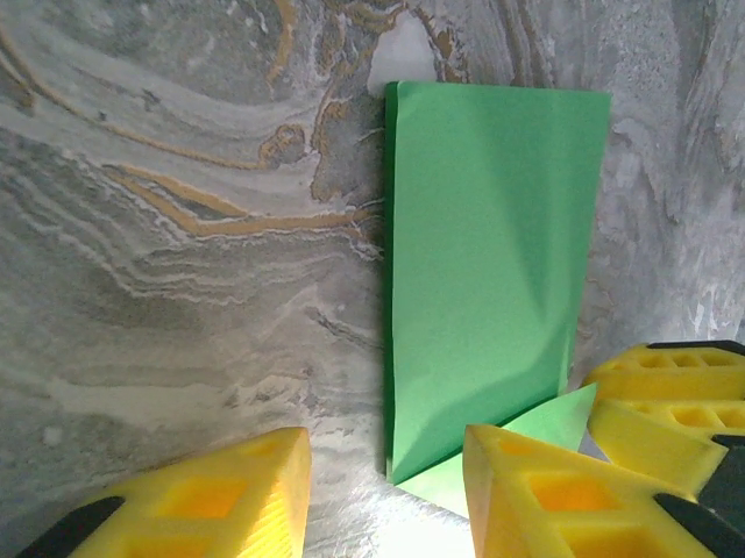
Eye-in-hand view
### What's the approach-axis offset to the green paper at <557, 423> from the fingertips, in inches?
2.6 in.

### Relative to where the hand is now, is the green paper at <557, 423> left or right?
Right.

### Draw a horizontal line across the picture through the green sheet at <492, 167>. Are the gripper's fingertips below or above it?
Below.

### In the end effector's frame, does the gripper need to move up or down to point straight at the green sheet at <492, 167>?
Up.

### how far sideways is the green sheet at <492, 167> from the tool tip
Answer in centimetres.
Right by 2.7 cm.

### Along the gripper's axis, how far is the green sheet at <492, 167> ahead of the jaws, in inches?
1.9 in.

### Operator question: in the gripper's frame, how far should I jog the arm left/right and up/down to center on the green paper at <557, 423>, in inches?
Right by 2.6 in and down by 2.1 in.

